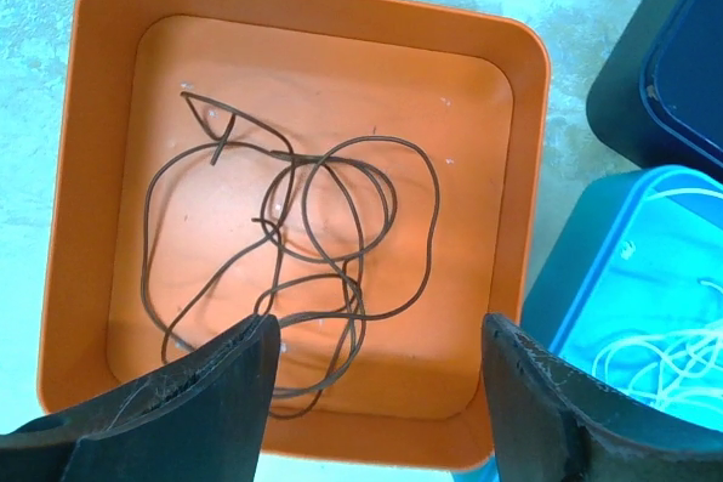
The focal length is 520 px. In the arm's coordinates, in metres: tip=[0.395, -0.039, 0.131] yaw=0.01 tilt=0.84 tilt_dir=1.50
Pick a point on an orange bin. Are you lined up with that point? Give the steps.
Orange bin: at (308, 1)
Going straight down, the gripper lands at: (368, 288)
Error right in the picture ≈ -0.027 m
Error up in the picture ≈ 0.119 m
Picture right, in the arm's axes = (cos(yaw), sin(yaw)) = (cos(0.01), sin(0.01)) = (1.000, 0.010)
Picture up, in the arm's axes = (-sin(yaw), cos(yaw)) = (-0.010, 1.000)
Move = error right * picture right + error up * picture up = -0.027 * (1.000, 0.010) + 0.119 * (-0.010, 1.000) = (-0.028, 0.119) m
Goal = tip + move = (0.395, -0.039) + (-0.028, 0.119) = (0.367, 0.080) m
Distance to move = sqrt((-0.028)^2 + 0.119^2) = 0.122 m
Lined up (within 0.02 m)? 0.122 >= 0.02, so no
